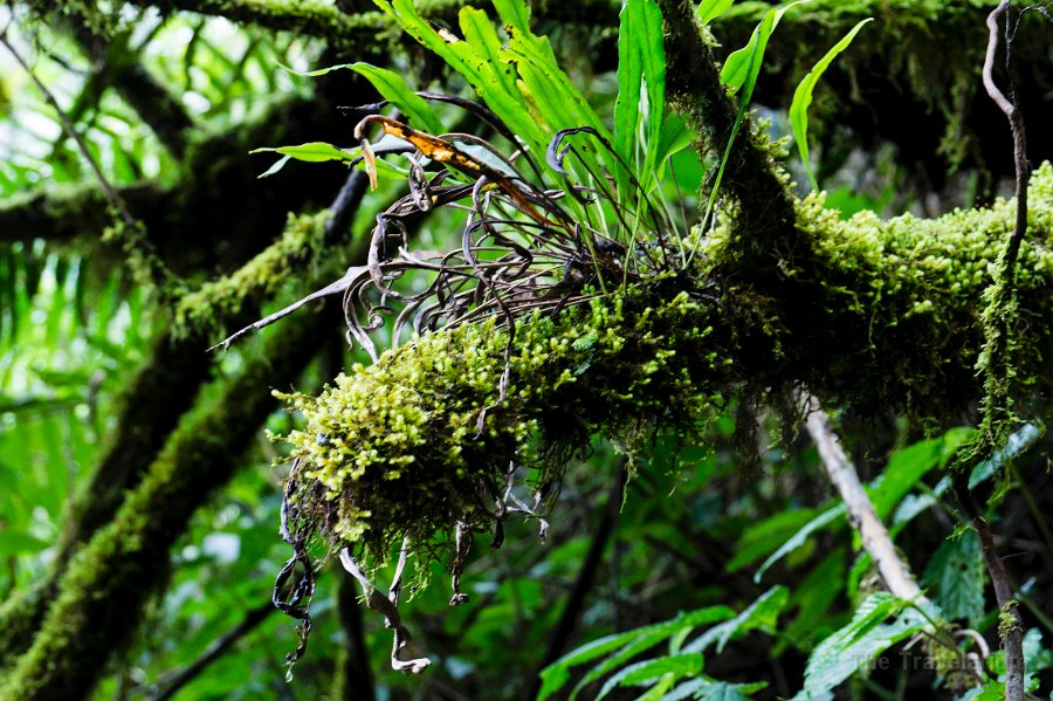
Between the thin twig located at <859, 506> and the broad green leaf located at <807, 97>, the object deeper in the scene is the thin twig.
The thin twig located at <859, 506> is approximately 23 mm in width.
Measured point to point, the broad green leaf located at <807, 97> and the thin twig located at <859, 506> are 551 mm apart.
